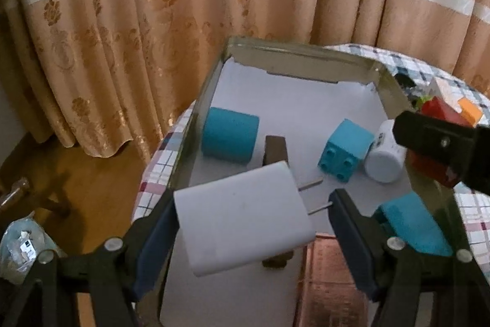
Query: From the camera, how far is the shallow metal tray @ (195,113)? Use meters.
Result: Its depth is about 0.182 meters.
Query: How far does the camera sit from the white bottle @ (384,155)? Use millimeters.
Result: It's about 183 millimeters away.
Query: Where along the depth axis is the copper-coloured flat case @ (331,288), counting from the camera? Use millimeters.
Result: I'd estimate 120 millimeters.
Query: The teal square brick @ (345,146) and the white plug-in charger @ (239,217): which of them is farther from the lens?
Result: Looks like the teal square brick.
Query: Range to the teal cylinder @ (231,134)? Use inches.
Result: 7.1 inches, roughly.
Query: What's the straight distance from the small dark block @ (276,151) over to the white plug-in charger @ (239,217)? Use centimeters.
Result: That's roughly 9.7 centimeters.
